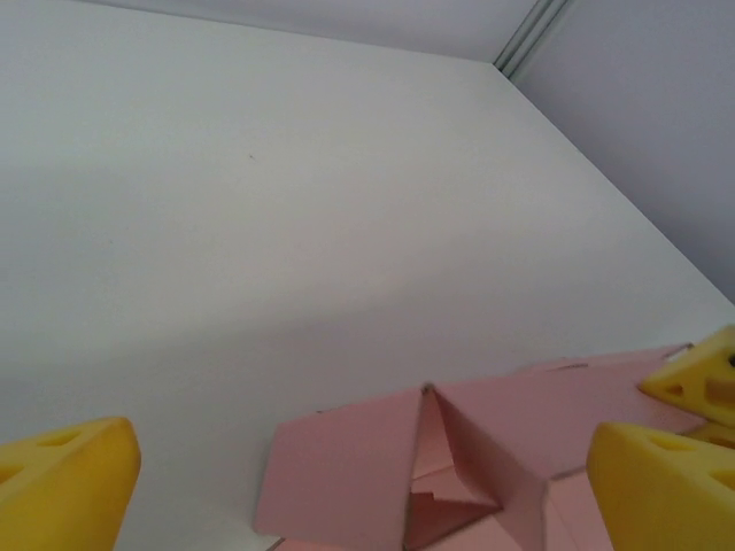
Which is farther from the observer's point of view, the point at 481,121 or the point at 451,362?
the point at 481,121

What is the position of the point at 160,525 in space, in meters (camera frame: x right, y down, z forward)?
(-0.075, 0.092, 0.165)

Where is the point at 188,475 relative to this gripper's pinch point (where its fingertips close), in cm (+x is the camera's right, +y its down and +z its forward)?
(-7.2, 4.6, 8.6)

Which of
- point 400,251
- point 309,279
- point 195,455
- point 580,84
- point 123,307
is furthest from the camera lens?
point 580,84

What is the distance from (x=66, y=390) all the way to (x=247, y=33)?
0.366m

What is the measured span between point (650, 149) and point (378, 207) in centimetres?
51.2

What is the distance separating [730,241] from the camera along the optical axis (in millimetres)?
590

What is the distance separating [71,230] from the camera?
220 mm

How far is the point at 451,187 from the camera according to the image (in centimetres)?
42.2

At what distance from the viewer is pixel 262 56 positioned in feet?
1.340

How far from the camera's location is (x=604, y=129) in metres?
0.681

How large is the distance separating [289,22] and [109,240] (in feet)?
1.208

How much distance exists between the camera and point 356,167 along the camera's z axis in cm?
37.0

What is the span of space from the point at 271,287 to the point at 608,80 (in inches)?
25.85

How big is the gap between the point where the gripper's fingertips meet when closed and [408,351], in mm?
183

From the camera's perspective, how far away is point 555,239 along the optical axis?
0.457 meters

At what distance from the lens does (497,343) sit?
317 mm

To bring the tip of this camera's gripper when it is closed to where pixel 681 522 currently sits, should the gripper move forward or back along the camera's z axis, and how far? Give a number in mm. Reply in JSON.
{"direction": "back", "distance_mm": 24}

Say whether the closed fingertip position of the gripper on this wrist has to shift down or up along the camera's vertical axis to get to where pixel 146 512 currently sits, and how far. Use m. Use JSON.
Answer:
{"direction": "down", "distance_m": 0.053}

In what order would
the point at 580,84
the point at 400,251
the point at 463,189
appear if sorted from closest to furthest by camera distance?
the point at 400,251 < the point at 463,189 < the point at 580,84

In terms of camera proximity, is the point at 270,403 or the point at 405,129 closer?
the point at 270,403

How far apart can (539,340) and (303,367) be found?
0.197m

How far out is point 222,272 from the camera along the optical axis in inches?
9.68

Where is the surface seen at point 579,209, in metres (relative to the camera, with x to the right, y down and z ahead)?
(0.258, -0.079, 0.534)

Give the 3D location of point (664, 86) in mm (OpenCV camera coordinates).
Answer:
(415, -260, 614)

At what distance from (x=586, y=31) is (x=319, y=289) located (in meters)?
0.663

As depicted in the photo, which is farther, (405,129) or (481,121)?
(481,121)
